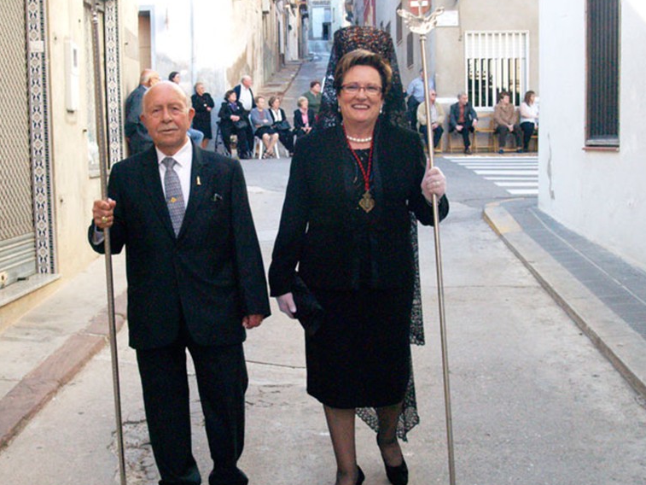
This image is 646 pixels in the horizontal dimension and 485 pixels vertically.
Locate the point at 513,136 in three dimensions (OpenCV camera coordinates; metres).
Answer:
(4.39, -2.45, 24.09)

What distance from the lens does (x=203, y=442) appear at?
17.2 ft

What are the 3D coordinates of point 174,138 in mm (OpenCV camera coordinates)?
(-596, -416, 4137)

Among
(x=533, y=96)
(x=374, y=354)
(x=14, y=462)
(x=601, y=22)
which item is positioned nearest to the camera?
(x=374, y=354)

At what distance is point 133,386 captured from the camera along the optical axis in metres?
6.34

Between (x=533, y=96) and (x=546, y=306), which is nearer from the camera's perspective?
(x=546, y=306)

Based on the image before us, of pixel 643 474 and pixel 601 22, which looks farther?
pixel 601 22

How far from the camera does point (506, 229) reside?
38.3 ft

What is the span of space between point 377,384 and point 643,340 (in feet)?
10.2

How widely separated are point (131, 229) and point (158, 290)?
0.29m

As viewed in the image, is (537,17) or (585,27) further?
(537,17)

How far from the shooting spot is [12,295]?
7645 millimetres

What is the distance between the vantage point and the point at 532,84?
24.0 metres

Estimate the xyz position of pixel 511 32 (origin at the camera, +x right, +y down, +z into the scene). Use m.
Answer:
(4.29, -4.79, 23.83)

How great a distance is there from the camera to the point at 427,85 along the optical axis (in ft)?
14.5

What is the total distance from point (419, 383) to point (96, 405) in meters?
1.96

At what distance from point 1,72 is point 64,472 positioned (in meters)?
4.20

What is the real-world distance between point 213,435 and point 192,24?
19816 millimetres

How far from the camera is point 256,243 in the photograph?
4.22m

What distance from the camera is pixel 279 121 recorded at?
2188 centimetres

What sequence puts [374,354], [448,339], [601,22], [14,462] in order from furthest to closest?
[601,22] → [448,339] → [14,462] → [374,354]

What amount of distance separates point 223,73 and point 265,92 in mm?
10419

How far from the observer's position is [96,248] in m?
4.27
